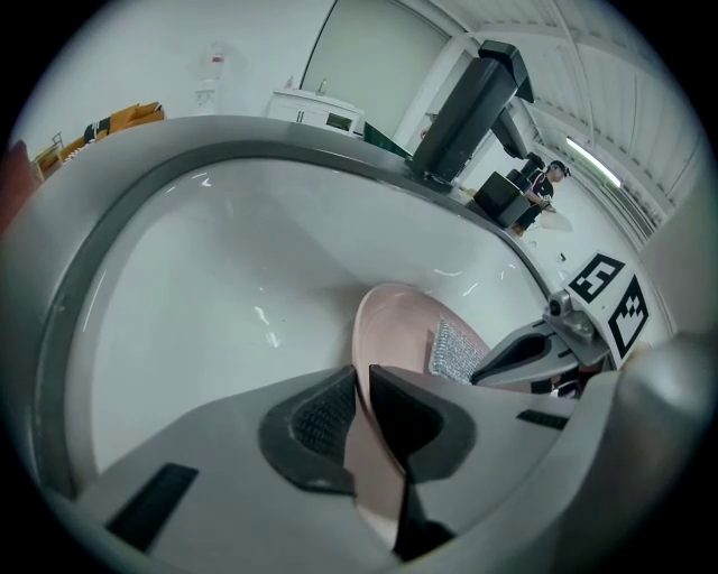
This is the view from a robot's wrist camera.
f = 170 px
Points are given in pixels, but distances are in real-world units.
- The point at (265,167) from the point at (420,192), distance? Round it. Reply in plain English.
- It comes to 13cm.
- The point at (507,237) from the point at (392,147), distance? Round it. Reply in plain English.
- It comes to 214cm.
- The point at (265,154) from the point at (413,161), distance? Round it. Reply in plain English.
- It comes to 16cm.
- Could you estimate how far the point at (413,161) is from the camera? Round it. Reply in plain English.
- The camera is 16cm from the point at (413,161).
- In terms of distance to the camera, which is greater: the point at (420,192) or the point at (265,154)? Reply in plain English.
- the point at (420,192)
